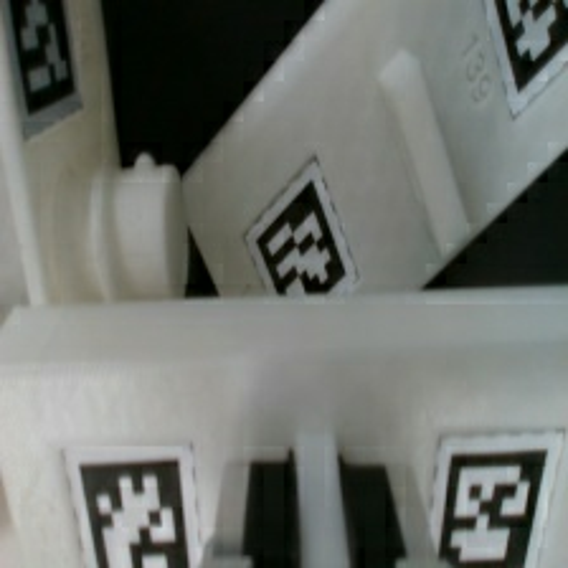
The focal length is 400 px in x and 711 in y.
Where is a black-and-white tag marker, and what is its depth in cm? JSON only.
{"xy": [297, 247], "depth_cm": 12.1}
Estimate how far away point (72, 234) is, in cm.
9.7
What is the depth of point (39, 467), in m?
0.072
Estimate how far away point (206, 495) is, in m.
0.075
